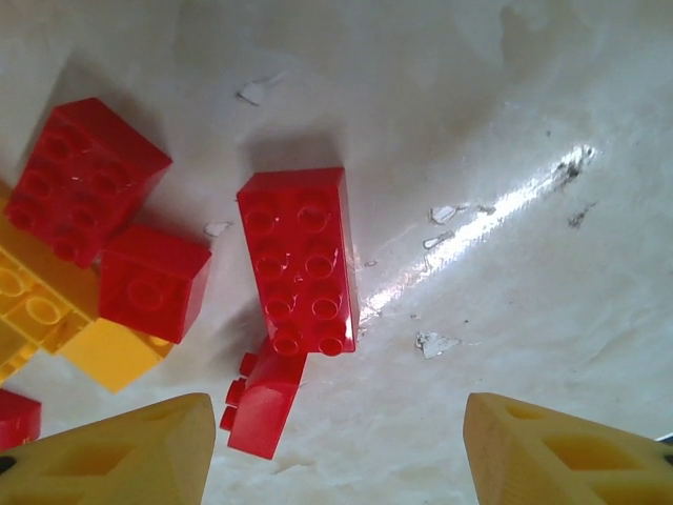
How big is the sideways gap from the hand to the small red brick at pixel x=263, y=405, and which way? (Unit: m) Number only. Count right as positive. -0.027
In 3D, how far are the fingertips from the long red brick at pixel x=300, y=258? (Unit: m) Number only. 0.055
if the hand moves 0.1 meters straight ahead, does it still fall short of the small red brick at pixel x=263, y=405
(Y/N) N
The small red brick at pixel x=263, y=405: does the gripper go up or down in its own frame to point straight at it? down
